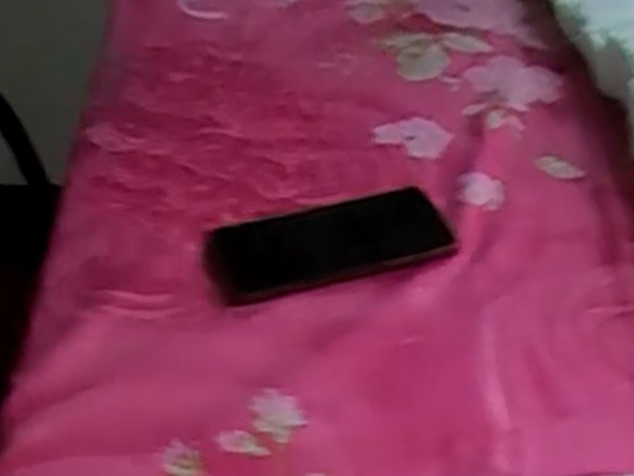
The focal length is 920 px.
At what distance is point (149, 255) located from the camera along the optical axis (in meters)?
0.622

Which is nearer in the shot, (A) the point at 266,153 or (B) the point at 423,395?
(B) the point at 423,395

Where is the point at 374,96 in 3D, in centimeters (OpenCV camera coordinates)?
(4.6, -11.3, 73.6)

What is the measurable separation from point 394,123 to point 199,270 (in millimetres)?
214

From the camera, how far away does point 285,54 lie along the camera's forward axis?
813 mm

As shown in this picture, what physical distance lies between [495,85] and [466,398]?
1.125 feet

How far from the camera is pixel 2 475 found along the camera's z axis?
49.3cm

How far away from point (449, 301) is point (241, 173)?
222 mm

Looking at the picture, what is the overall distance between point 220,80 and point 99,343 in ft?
1.015

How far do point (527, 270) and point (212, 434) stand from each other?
0.797 feet

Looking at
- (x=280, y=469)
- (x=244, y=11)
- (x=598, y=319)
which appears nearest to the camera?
(x=280, y=469)

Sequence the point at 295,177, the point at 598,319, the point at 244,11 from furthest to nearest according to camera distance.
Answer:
the point at 244,11, the point at 295,177, the point at 598,319

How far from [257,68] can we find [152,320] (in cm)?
31.0

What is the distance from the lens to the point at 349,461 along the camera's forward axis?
49.4 centimetres

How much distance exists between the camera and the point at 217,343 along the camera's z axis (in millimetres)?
561

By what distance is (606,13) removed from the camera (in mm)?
767

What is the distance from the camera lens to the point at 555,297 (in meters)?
0.597

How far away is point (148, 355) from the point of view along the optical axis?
55.8 cm

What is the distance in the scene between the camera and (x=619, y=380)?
21.39 inches

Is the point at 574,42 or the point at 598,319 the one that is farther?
the point at 574,42

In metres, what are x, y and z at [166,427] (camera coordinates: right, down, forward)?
(-0.084, 0.105, 0.509)

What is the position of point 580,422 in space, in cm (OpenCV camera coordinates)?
(14.8, 10.3, 51.4)
